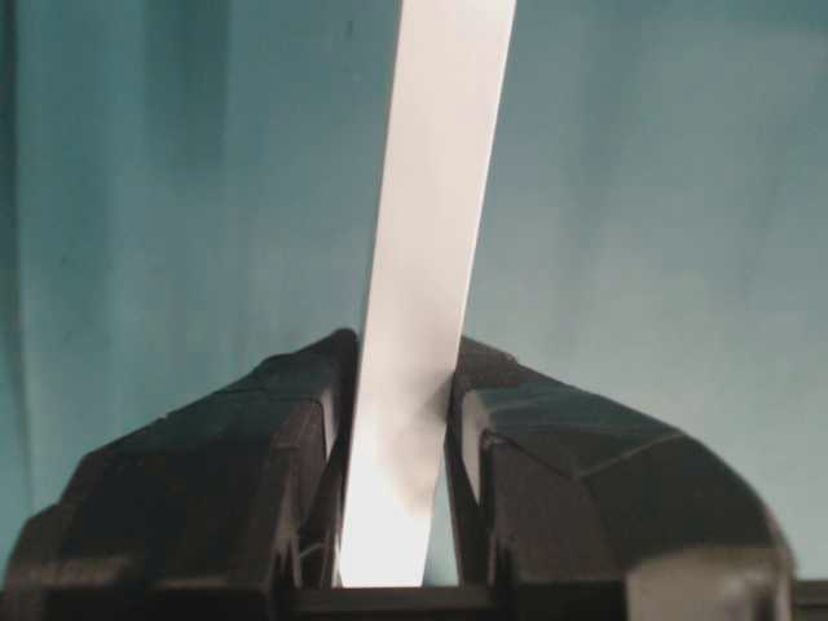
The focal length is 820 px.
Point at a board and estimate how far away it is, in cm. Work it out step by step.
Pixel: (434, 260)
Endpoints: (371, 286), (466, 297)
Apparent size = √((466 - 371)² + (297 - 286)²) = 96 px
Physical size ≈ 1.4 cm
Depth = focal length · physical size / apparent size = 820 · 1.4 / 96 = 12.0 cm
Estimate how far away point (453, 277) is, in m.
0.123
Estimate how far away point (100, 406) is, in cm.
40.3
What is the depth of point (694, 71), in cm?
34.5
